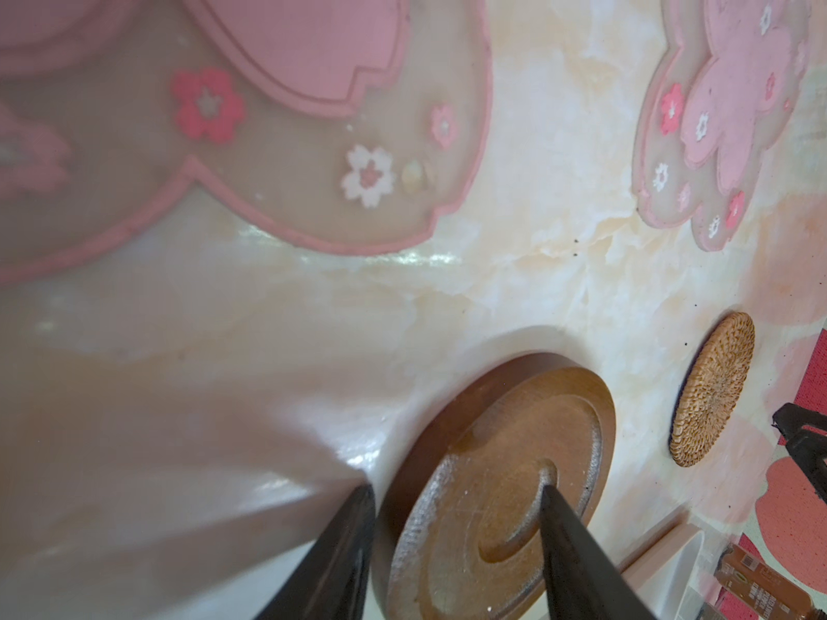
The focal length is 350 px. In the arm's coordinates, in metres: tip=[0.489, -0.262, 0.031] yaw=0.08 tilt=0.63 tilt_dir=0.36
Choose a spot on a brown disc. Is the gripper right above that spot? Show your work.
Brown disc: at (709, 394)
Spot straight below the gripper: (442, 490)
Error right in the picture: about 0.215 m
Error up in the picture: about -0.047 m (as if seen from straight overhead; perspective puts the point's pixel above the landing spot)
Picture right, in the arm's axes = (cos(yaw), sin(yaw)) = (cos(0.08), sin(0.08)) = (0.997, 0.080)
Picture up, in the arm's axes = (-sin(yaw), cos(yaw)) = (-0.080, 0.997)
Move = error right * picture right + error up * picture up = 0.215 * (0.997, 0.080) + (-0.047) * (-0.080, 0.997) = (0.218, -0.030) m
Target = tip + move = (0.489, -0.262) + (0.218, -0.030) = (0.707, -0.292) m
Distance to move = sqrt(0.218^2 + (-0.030)^2) = 0.220 m
Lined up (within 0.02 m)? 0.220 >= 0.02, so no
